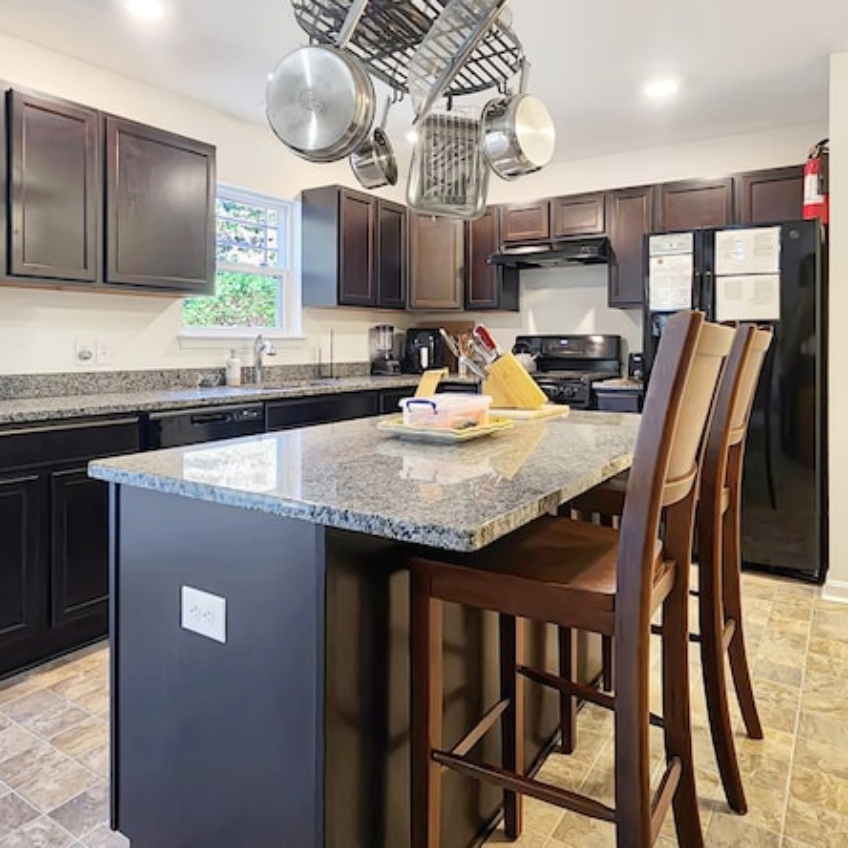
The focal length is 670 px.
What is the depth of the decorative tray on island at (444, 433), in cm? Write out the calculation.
Edges: (377, 426), (509, 428)
True size: about 36.4 cm
Size in the image = sqrt((509 - 377)^2 + (428 - 426)^2) = 132 px
Depth = focal length * true size / size in the image = 670 * 36.4 / 132 = 184.8 cm
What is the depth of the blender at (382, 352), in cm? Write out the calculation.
Edges: (381, 324), (385, 375)
True size: about 39.0 cm
Size in the image = sqrt((385 - 381)^2 + (375 - 324)^2) = 51 px
Depth = focal length * true size / size in the image = 670 * 39.0 / 51 = 512.4 cm
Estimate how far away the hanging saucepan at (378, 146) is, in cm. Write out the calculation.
Edges: (386, 97), (392, 186)
True size: about 26.4 cm
Size in the image = sqrt((392 - 386)^2 + (186 - 97)^2) = 89 px
Depth = focal length * true size / size in the image = 670 * 26.4 / 89 = 198.7 cm
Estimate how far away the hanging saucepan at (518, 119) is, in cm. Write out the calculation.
Edges: (523, 58), (523, 177)
True size: about 32.1 cm
Size in the image = 177 - 58 = 119 px
Depth = focal length * true size / size in the image = 670 * 32.1 / 119 = 180.7 cm
